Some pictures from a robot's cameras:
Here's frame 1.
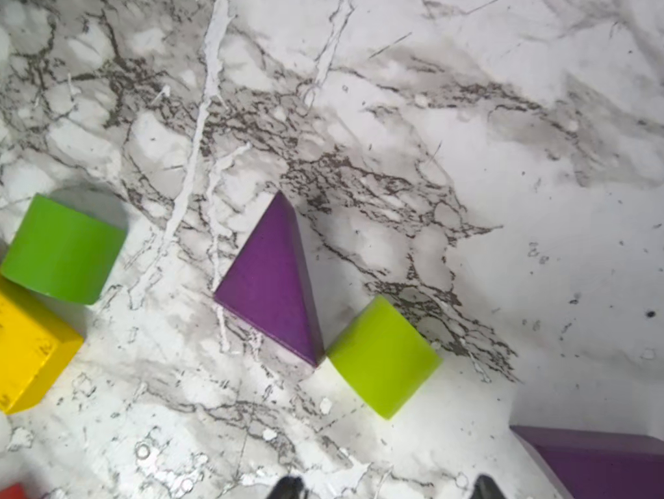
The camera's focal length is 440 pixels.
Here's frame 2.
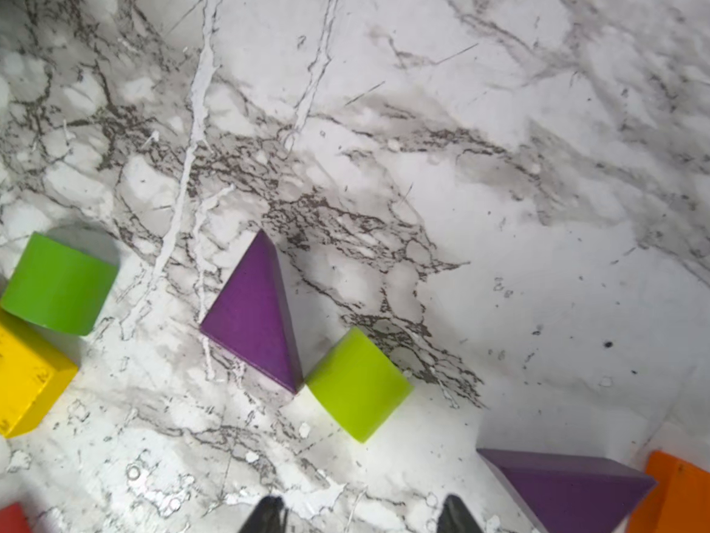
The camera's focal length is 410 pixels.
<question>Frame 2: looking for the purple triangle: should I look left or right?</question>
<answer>right</answer>
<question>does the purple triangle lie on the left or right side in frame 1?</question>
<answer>right</answer>
